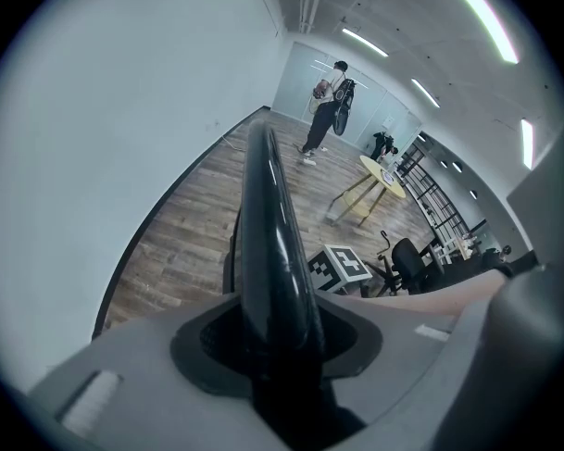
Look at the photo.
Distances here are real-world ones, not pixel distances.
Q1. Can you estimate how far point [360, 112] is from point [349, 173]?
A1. 2.95 m.

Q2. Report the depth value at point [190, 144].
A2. 1.09 m.

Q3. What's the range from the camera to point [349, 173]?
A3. 2.55 m.

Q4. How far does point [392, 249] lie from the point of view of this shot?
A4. 1.66 m.

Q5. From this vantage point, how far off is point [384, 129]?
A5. 3.57 m.

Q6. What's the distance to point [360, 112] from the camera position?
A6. 3.40 m.

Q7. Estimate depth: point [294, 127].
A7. 3.25 m.

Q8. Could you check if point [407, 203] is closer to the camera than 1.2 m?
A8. No.

